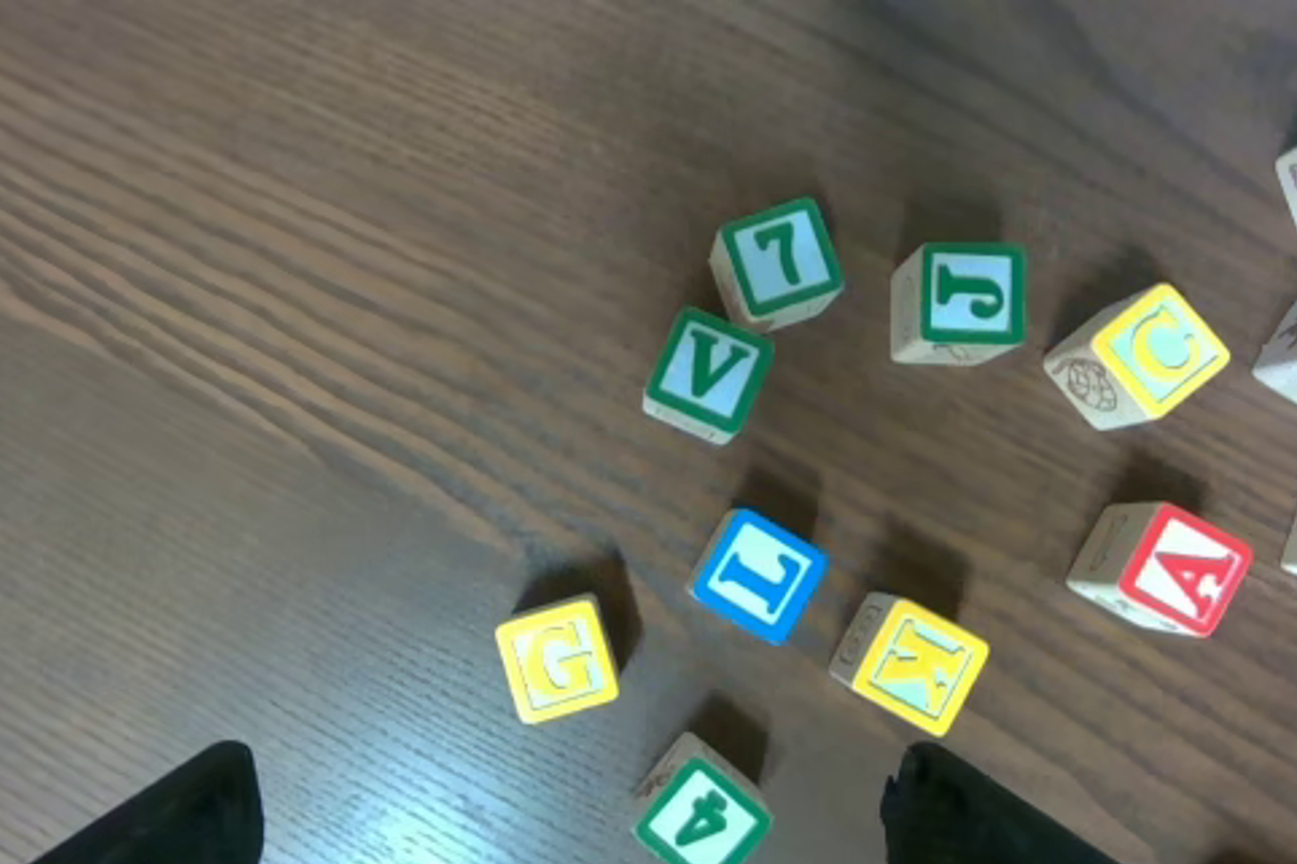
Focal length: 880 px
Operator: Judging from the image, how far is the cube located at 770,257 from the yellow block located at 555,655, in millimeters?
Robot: 133 mm
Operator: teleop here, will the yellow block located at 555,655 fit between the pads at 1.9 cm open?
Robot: no
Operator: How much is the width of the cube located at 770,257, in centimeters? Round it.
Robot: 3 cm
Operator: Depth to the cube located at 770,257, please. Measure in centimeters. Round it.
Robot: 26 cm
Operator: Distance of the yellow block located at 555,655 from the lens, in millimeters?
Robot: 255 mm
